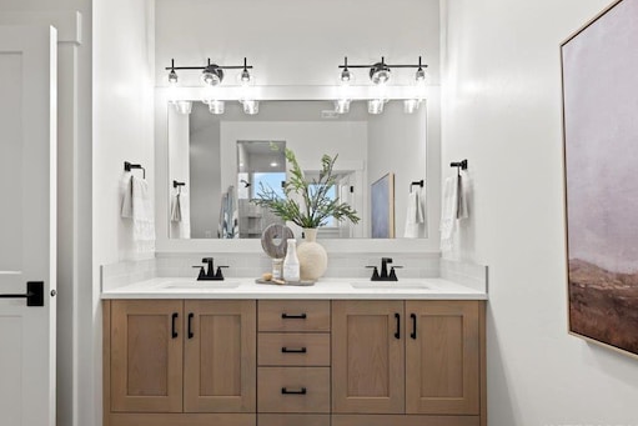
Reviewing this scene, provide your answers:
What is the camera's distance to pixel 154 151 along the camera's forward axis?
117 inches

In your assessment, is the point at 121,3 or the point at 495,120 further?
the point at 121,3

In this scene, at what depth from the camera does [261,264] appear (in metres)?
2.93

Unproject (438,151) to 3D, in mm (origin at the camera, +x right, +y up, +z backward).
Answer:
(758, 386, -3011)

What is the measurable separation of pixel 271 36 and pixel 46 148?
163 centimetres

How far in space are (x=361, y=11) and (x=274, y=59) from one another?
632mm

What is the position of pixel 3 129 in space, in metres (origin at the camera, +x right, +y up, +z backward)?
(-1.34, 0.35, -1.93)

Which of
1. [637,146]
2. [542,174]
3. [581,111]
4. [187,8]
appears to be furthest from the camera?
[187,8]

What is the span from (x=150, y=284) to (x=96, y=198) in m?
0.64

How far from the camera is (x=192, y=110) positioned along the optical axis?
3002 mm

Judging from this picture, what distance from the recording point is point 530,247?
5.85 ft

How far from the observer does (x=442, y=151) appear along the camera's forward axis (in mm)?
2979

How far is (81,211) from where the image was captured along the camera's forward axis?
2094 mm

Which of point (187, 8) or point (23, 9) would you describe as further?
point (187, 8)

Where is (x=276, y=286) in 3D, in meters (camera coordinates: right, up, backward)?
(-0.23, -0.40, -2.48)

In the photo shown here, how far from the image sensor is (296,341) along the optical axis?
2.22 meters

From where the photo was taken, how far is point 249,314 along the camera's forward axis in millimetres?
2224

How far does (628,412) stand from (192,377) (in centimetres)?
173

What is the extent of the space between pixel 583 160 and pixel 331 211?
1.69m

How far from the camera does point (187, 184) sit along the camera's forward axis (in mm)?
2973

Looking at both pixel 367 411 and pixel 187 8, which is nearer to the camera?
pixel 367 411

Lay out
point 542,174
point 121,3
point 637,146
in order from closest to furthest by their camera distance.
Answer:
point 637,146, point 542,174, point 121,3

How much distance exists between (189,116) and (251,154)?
474mm
